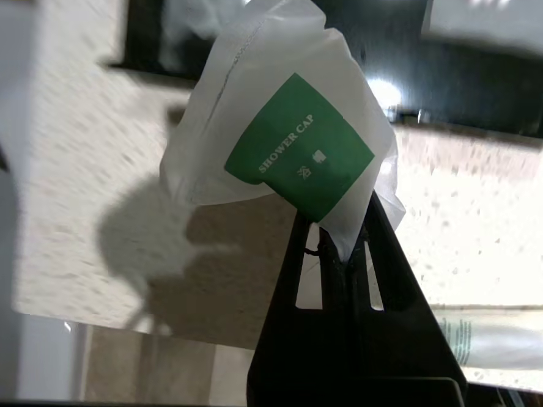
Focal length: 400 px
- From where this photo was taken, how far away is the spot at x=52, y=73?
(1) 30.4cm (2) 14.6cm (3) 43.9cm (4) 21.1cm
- (4)
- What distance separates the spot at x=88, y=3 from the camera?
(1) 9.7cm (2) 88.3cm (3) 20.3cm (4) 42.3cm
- (3)
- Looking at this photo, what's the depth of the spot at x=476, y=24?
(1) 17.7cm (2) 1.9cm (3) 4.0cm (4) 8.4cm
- (1)
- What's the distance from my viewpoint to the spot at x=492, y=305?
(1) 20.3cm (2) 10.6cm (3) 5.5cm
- (1)
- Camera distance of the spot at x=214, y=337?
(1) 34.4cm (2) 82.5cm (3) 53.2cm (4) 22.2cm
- (4)
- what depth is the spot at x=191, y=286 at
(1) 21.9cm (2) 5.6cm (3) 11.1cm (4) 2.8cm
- (1)
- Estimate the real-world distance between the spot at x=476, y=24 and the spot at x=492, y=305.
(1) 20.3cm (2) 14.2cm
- (2)
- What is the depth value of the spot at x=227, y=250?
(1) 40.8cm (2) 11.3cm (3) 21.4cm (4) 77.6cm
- (3)
